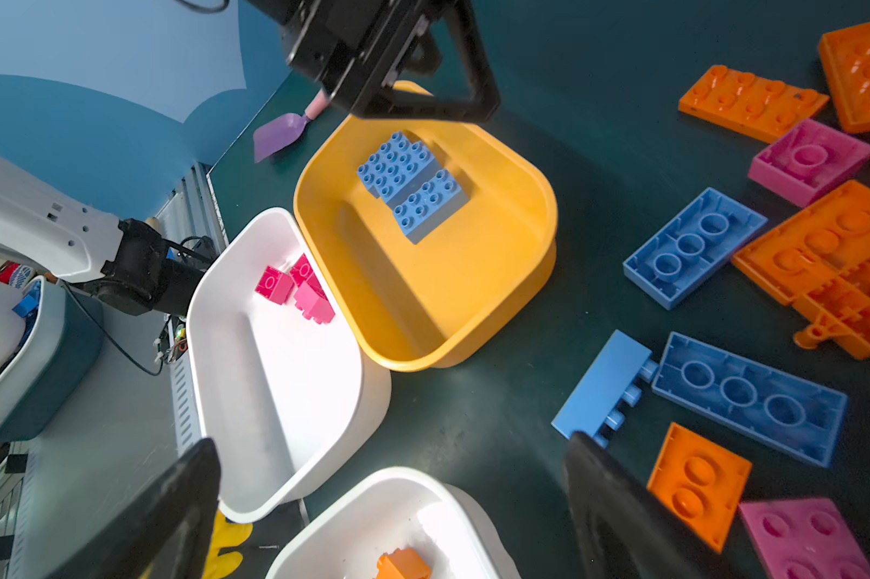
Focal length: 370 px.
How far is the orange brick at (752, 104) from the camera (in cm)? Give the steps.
Physical span ≈ 3.8 cm
Edges: (744, 134), (760, 77)
Span in pixels = √((760 − 744)² + (134 − 77)²) = 59 px
Distance = focal length × physical span ÷ span in pixels = 370 × 3.8 ÷ 59 = 23.8 cm
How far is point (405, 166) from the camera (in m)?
0.364
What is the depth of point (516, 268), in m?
0.283
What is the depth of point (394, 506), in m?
0.242
